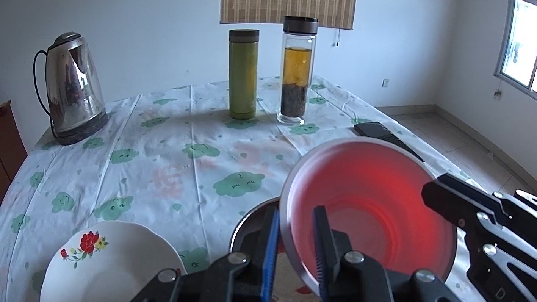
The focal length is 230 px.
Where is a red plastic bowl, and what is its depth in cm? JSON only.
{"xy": [373, 199], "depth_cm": 16.7}
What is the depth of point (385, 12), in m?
1.87
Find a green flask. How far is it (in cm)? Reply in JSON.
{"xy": [243, 74], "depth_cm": 42.8}
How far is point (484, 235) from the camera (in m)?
0.08
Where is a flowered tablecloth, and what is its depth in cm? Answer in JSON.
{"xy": [171, 161], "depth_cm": 33.4}
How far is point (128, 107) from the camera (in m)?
0.49
